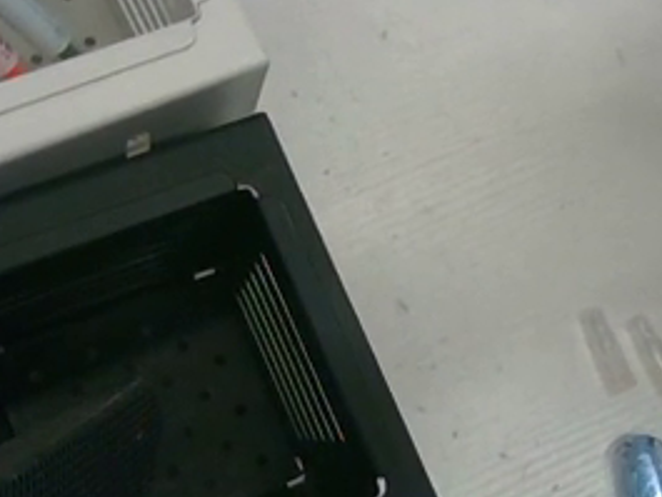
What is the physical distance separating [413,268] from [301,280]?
0.147m

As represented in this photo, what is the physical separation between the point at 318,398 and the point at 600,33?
0.228m

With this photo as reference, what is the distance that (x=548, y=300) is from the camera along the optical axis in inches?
14.59

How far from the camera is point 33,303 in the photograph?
0.859 feet

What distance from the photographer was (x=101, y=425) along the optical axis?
0.436 feet

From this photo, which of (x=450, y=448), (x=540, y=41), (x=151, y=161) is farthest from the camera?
(x=540, y=41)

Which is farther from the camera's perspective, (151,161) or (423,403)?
(423,403)

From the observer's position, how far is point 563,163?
0.383 meters

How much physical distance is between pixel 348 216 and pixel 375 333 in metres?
0.045

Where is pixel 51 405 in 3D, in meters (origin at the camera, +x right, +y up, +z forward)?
(-0.084, -0.048, 0.312)

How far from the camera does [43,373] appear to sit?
0.312m

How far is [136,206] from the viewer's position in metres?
0.220

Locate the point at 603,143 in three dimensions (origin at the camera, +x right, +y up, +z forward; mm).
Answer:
(111, 43, 388)

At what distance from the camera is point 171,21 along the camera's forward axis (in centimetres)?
26.0

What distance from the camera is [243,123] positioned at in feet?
0.747

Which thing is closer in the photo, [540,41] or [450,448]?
[450,448]

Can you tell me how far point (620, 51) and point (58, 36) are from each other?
8.98 inches

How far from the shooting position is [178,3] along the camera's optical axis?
0.804ft

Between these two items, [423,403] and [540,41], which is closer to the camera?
[423,403]

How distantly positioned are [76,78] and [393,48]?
0.593 feet

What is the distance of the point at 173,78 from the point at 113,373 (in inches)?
4.77

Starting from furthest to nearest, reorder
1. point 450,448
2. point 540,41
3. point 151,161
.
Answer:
point 540,41 → point 450,448 → point 151,161

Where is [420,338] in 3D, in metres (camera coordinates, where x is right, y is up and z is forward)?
(0.034, -0.033, 0.360)
